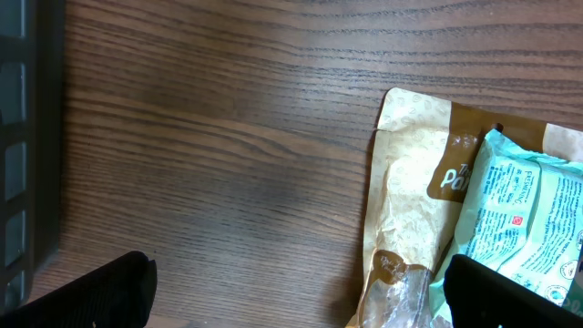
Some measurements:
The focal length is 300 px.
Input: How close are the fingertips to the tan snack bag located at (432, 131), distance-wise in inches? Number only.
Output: 5.5
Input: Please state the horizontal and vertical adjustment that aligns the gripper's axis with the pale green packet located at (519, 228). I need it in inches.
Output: right: 5.4; down: 1.5
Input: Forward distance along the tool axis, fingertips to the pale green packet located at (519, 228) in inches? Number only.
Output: 2.7
